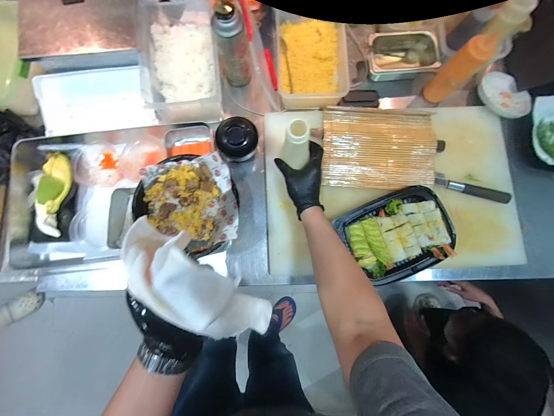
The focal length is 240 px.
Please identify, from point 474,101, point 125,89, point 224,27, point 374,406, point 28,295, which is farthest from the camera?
point 28,295

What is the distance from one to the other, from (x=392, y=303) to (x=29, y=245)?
5.002 ft

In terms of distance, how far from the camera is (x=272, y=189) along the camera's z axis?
0.576 m

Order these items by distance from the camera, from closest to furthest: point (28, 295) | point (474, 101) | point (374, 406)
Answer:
point (374, 406), point (474, 101), point (28, 295)

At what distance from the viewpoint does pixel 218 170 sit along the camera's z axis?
512mm

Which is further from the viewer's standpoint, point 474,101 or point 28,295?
point 28,295

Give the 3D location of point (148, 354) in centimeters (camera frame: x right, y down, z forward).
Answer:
(-15.1, 17.2, 28.6)

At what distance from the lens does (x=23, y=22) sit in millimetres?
483

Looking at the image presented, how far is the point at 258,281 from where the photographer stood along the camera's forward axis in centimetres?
56.1

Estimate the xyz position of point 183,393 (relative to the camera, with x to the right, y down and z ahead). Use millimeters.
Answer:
(-256, 506, 667)

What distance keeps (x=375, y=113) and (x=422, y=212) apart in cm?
25.9

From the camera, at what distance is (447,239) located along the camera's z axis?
0.529 m

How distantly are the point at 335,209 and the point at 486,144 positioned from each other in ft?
1.295

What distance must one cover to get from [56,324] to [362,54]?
6.159 ft

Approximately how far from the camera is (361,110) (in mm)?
594

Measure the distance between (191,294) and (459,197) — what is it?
621mm

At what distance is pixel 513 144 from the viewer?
625 mm

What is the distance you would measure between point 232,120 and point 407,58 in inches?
18.37

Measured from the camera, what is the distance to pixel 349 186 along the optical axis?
587 mm

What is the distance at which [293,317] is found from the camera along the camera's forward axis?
132.5 cm

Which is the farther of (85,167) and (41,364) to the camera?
(41,364)

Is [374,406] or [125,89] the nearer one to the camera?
[374,406]

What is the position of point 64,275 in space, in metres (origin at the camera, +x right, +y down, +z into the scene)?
(-0.491, 0.154, 0.562)
